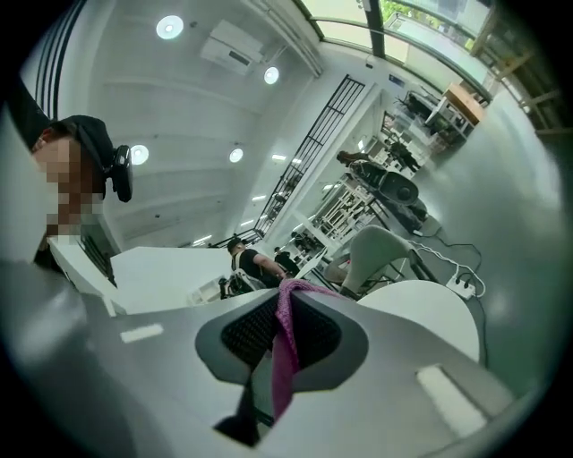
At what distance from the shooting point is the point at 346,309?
0.229 ft

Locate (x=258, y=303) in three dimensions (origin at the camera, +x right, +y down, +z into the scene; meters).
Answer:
(-0.019, 0.052, 0.078)

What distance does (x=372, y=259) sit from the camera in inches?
28.45

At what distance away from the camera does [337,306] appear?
0.074 m

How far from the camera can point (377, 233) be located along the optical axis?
2.264 feet

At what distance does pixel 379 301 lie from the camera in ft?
1.013

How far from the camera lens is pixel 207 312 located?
0.196ft

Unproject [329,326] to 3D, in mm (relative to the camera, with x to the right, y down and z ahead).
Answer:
(23, 57, 62)

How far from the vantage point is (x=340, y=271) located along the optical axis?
1.039 meters

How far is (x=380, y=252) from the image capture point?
0.688 metres

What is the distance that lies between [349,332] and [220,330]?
0.060 m

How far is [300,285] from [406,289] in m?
0.337

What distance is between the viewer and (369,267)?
73.4cm

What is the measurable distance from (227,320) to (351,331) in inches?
2.41

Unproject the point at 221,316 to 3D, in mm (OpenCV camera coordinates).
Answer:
(-35, 50, 59)

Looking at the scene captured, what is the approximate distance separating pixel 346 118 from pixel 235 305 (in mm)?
5359

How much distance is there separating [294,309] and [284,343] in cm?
2.8
